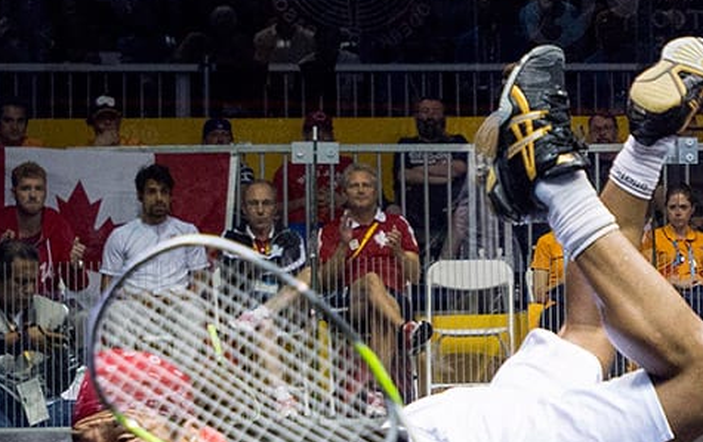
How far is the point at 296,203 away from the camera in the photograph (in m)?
5.81

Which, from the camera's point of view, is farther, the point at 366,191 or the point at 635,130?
the point at 366,191

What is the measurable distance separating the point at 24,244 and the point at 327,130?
1.92m

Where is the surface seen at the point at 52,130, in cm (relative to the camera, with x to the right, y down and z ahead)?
(-142, -43, 690)

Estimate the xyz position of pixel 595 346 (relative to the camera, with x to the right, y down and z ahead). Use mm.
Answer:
(390, 201, 2294)

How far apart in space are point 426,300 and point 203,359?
3.98 m

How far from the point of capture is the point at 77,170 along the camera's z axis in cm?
572

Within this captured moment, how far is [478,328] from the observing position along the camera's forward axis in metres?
5.54

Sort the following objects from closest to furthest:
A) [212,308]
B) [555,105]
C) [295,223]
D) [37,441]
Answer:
[212,308] < [555,105] < [37,441] < [295,223]

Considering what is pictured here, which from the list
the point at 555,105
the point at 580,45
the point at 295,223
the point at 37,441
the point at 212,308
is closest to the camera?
the point at 212,308

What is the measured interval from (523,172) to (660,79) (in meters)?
0.36

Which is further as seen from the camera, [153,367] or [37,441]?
[37,441]

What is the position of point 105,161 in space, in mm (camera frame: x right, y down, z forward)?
(-971, -234, 5736)

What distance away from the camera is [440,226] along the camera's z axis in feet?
19.1

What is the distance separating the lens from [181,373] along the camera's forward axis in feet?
5.28

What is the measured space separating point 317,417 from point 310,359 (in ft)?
0.21

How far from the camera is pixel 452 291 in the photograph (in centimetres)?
560

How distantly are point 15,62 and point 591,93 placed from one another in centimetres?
276

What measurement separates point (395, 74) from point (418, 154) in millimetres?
1306

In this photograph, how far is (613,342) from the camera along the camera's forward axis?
214cm

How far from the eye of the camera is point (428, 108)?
645 cm

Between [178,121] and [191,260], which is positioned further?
[178,121]

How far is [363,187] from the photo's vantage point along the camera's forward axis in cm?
565
